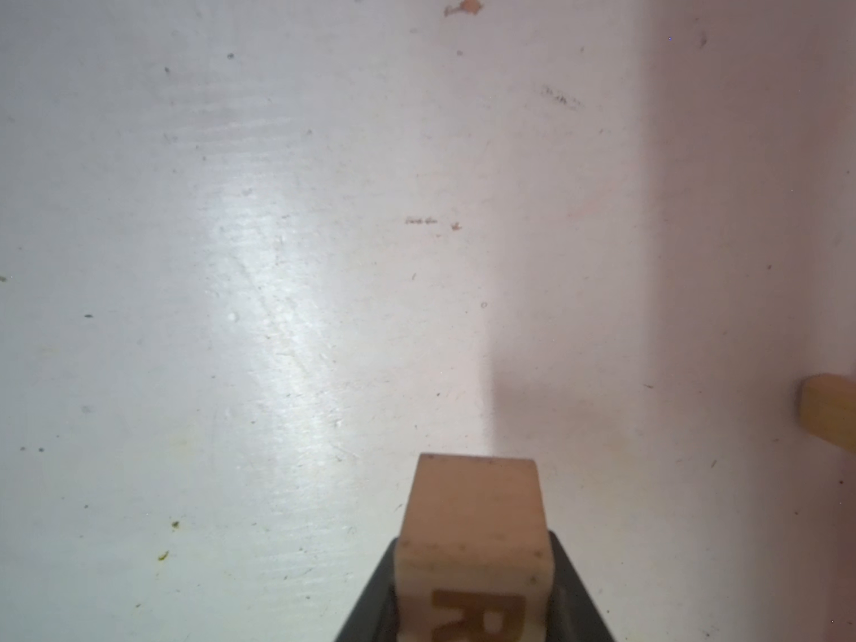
What's the fingertip-to-target distance if the target is the block at pixel (x=473, y=556)?
1. 1.1 inches
2. 4.9 inches
3. 2.3 inches
4. 10.2 inches
-> 1.
